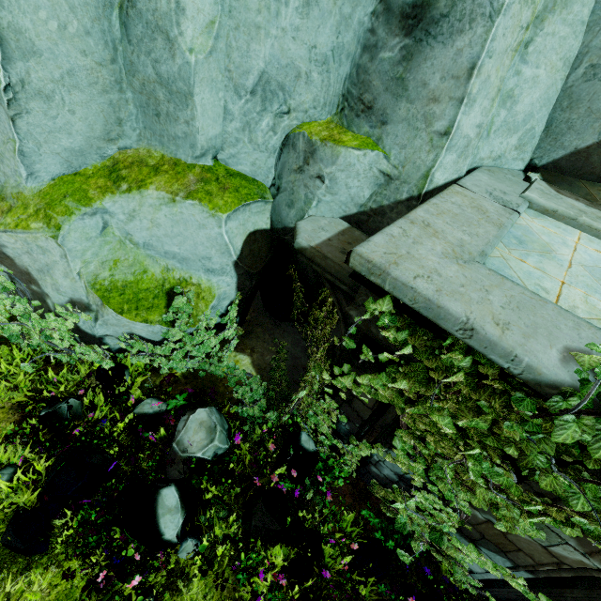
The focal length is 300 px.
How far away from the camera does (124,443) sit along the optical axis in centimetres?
419

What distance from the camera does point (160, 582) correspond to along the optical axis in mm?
3316

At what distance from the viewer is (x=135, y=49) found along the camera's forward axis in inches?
141

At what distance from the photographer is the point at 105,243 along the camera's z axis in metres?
4.35

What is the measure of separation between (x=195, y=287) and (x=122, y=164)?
201cm

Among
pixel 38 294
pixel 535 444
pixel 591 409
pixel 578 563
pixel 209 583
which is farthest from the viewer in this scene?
pixel 38 294

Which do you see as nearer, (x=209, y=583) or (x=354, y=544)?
(x=209, y=583)

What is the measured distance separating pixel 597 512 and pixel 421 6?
15.3ft

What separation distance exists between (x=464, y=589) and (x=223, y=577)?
10.6 feet

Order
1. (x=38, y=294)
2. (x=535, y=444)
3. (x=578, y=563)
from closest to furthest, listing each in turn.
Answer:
(x=535, y=444), (x=578, y=563), (x=38, y=294)

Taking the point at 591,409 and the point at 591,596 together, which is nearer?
the point at 591,409

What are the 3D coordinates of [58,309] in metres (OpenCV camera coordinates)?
(-2.94, 0.11, 3.65)

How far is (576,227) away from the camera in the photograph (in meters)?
3.49

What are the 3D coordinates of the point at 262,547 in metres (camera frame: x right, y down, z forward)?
(-0.48, 3.11, 3.79)

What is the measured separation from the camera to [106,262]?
14.4 feet

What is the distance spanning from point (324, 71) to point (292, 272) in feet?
10.9

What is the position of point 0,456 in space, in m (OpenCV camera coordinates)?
(-3.67, 1.91, 3.68)

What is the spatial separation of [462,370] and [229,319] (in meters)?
4.25

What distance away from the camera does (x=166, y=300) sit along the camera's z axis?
4742 mm

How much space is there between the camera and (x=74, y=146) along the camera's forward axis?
401 cm

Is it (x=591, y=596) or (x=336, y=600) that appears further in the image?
(x=336, y=600)

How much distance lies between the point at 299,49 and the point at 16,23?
2917mm

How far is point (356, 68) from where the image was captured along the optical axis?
387 cm
